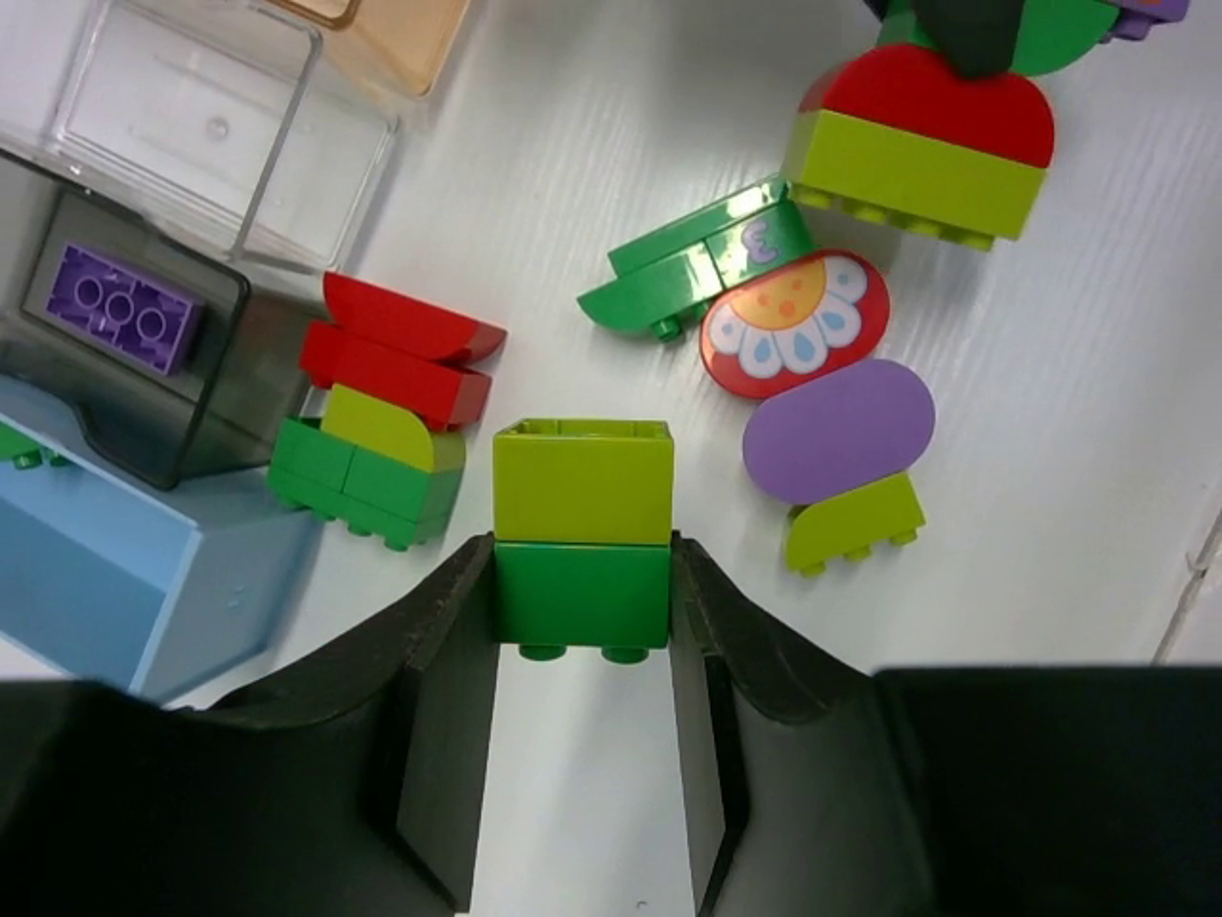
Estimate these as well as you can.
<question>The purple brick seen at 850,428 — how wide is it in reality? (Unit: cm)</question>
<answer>About 4 cm.</answer>
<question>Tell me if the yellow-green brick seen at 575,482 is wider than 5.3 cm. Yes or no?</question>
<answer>No.</answer>
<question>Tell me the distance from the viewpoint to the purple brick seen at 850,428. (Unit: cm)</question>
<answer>About 24 cm.</answer>
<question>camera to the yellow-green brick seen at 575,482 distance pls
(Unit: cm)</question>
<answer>About 13 cm.</answer>
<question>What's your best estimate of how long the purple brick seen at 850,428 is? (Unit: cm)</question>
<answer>About 6 cm.</answer>
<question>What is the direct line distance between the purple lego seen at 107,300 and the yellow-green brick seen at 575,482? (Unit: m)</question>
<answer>About 0.27 m.</answer>
